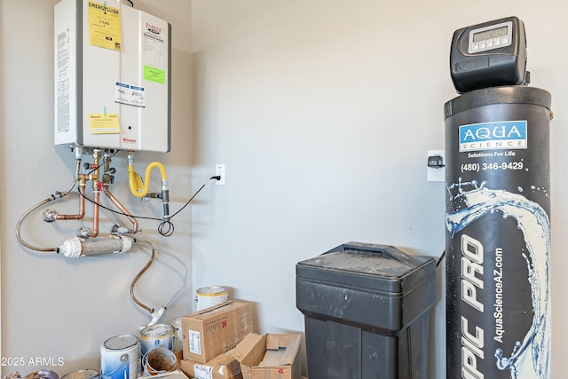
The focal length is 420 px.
- physical length of the black bin lid: 0.41 metres
- physical length of the blue aqua science label at <493, 136>: 0.16 metres
- the cardboard box at <215, 330> range from camera: 1.68 metres
